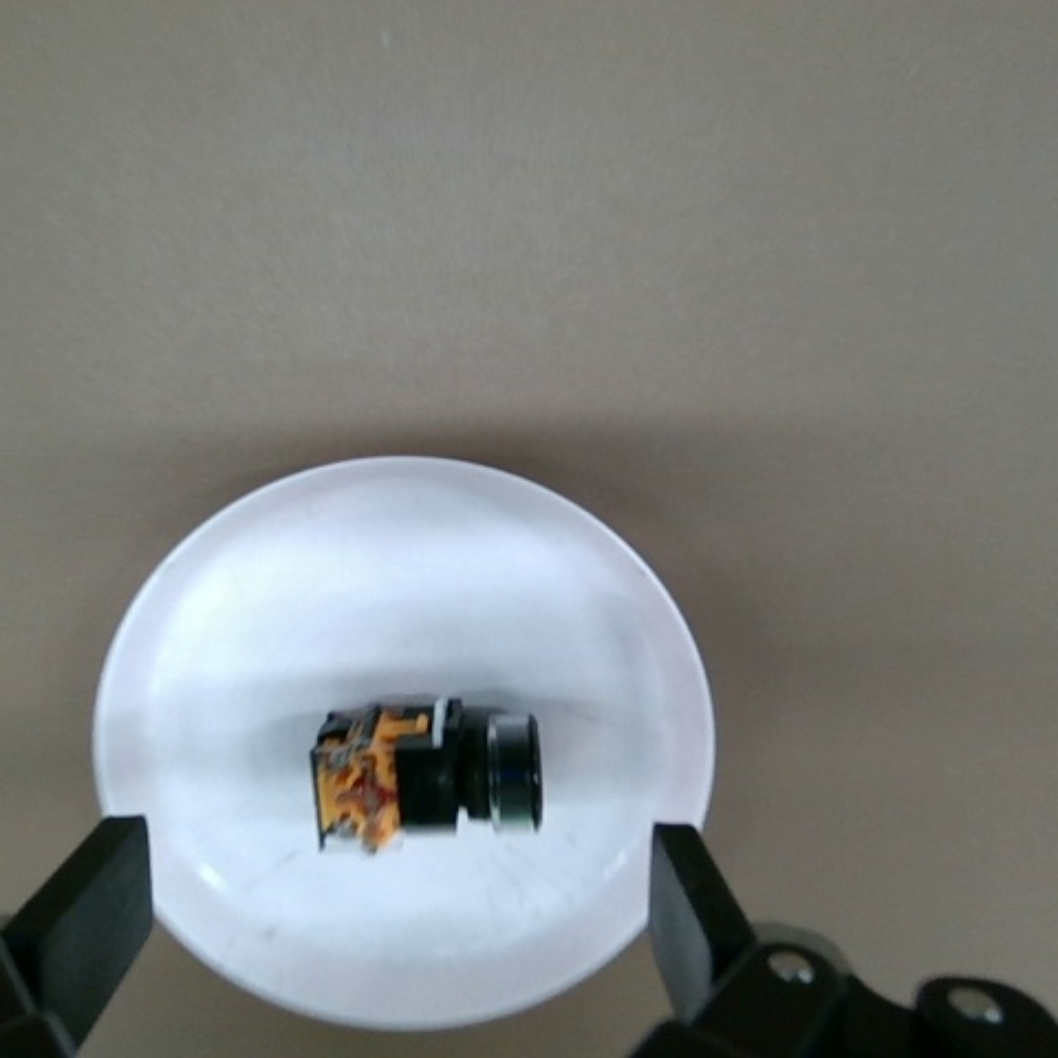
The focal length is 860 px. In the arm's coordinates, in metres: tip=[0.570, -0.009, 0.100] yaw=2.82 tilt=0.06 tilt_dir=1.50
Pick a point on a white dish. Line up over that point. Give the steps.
White dish: at (358, 583)
Spot straight below the gripper: (421, 662)
Offset right in the picture ≈ -0.019 m
Offset up in the picture ≈ 0.026 m
Picture right, in the arm's axes = (cos(yaw), sin(yaw)) = (cos(2.82), sin(2.82)) = (-0.949, 0.316)
Picture up, in the arm's axes = (-sin(yaw), cos(yaw)) = (-0.316, -0.949)
Move = offset right · picture right + offset up · picture up = -0.019 · (-0.949, 0.316) + 0.026 · (-0.316, -0.949) = (0.010, -0.031) m
Target = tip + move = (0.570, -0.009) + (0.010, -0.031) = (0.580, -0.040) m
Distance to move = √(0.010² + (-0.031)²) = 0.033 m
Lined up already (within 0.02 m)? 0.033 ≥ 0.02, so no
